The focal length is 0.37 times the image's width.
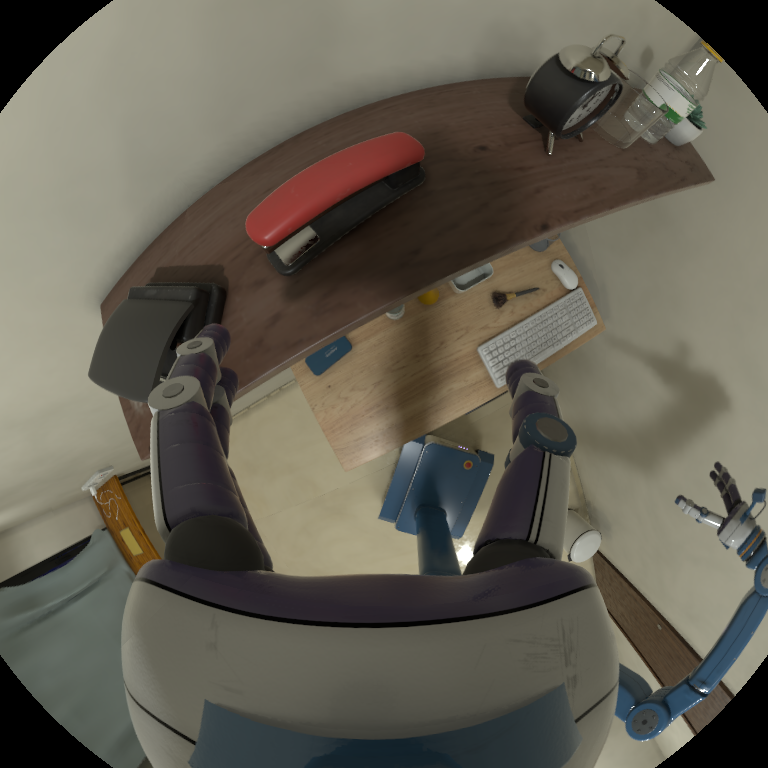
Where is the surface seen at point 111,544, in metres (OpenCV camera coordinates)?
(-1.951, 1.149, 1.106)

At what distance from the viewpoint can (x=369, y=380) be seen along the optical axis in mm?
820

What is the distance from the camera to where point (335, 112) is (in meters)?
0.193

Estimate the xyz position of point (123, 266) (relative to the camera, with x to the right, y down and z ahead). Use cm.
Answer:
(-31.4, -14.1, 21.7)

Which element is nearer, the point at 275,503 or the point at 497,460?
the point at 497,460

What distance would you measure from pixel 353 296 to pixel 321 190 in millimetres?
82

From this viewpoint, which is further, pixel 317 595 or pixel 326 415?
pixel 326 415

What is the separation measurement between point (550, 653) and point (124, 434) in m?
1.191

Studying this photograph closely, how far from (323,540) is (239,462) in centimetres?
81.5

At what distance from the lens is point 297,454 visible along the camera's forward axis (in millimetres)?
1746

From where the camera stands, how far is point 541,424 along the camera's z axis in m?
0.081

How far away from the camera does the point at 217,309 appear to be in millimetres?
202

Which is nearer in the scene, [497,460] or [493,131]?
[493,131]

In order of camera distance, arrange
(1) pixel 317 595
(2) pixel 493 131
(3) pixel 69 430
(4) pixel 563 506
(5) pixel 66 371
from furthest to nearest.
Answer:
(3) pixel 69 430 > (5) pixel 66 371 > (2) pixel 493 131 > (4) pixel 563 506 > (1) pixel 317 595

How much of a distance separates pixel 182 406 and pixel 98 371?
8.23 inches

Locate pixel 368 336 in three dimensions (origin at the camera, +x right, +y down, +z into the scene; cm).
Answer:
(-4.5, -13.8, 81.5)

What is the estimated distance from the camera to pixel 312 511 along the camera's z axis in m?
1.760

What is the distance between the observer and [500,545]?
50 mm

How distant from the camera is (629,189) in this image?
17.4 cm

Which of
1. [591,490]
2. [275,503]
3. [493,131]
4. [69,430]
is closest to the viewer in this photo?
[493,131]

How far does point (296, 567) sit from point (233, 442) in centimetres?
107.7

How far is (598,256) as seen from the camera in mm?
667

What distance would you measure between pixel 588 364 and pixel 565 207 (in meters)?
1.117
